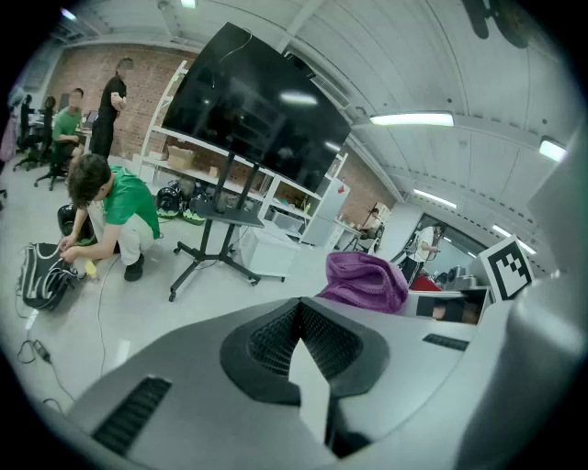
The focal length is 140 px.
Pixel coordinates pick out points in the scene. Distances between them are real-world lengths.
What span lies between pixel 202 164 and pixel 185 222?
3.837 feet

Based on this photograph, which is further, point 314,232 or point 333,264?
point 314,232

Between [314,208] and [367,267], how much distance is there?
8.711ft

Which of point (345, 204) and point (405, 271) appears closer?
point (405, 271)

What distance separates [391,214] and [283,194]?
4.61 metres

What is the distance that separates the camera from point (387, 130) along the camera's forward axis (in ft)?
7.14

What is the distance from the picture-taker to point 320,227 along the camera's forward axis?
2956mm

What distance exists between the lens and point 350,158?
3167mm

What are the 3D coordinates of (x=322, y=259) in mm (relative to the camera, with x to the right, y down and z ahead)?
(517, 545, 2689)

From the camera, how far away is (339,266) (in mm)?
164

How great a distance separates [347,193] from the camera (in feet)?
9.24

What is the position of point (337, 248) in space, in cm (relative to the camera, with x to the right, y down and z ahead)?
(119.9, 47.4, 387.7)

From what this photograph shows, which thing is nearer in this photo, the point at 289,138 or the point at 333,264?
the point at 333,264

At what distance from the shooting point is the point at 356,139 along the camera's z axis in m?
2.57

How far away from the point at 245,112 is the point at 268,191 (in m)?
1.47

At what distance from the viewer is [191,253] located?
1080 mm

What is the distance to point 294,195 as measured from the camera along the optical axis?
9.800 feet

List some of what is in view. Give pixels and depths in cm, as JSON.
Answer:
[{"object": "TV", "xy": [250, 106], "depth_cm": 63.9}]
